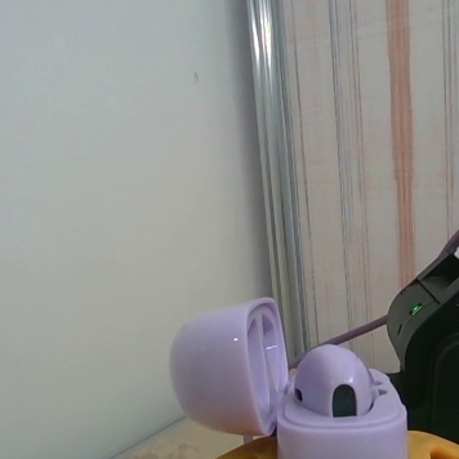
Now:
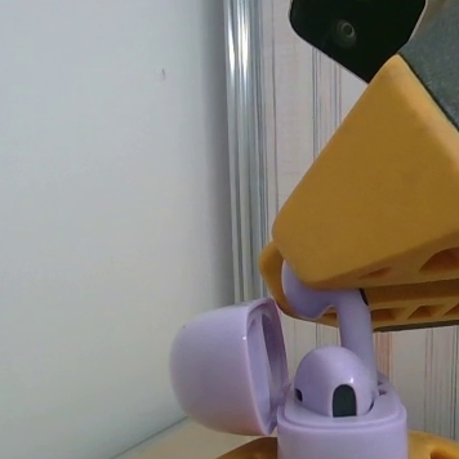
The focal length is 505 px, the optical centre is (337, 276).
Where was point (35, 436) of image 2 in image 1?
[104, 406]
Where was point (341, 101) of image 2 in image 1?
[360, 91]
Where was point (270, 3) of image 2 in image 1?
[289, 1]
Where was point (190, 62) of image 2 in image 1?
[219, 63]
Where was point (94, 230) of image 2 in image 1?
[143, 224]
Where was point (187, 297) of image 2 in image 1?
[228, 280]
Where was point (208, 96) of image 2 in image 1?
[237, 93]
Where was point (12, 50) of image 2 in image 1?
[64, 71]
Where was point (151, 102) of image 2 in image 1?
[186, 104]
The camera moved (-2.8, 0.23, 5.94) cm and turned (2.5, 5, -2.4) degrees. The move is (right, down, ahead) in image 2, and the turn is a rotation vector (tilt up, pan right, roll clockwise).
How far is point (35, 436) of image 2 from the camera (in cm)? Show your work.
In image 1: (104, 406)
Lens distortion: too large to triangulate
Estimated depth ≈ 64.3 cm
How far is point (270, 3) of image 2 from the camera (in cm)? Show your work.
In image 1: (289, 1)
Lens distortion: small
Corrected for the turn = (289, 1) rotated by (-2.5, -5, 2.4) degrees = (257, 23)
Disparity in y = 23 - 3 = 20 px
Pixels from centre = 23 - 276 = -253 px
Depth = (focal length × move down - pixels from centre × move ahead) / disparity = (505 × 0.23 - (-253) × 5.94) / 20 = (116.15 - (-1502.82)) / 20 = 1618.97 / 20 = 80.9 cm
